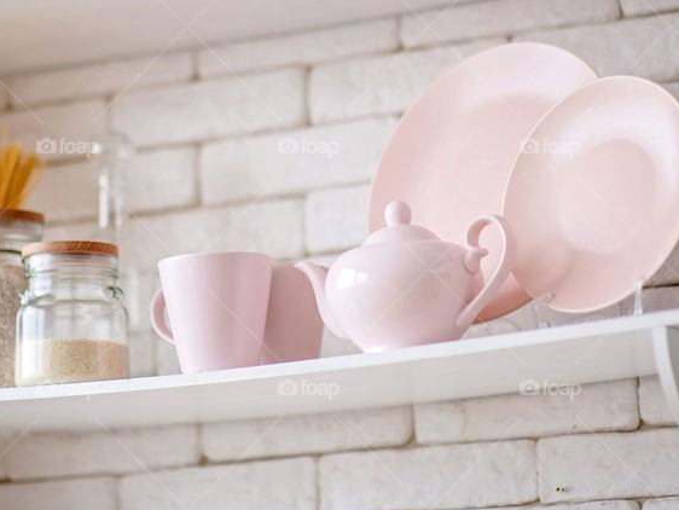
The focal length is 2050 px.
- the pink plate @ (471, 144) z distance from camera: 1.72 m.
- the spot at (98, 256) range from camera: 1.73 m.
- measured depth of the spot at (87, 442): 1.90 m.
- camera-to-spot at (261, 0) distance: 1.82 m.
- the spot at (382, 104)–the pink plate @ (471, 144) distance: 0.15 m.
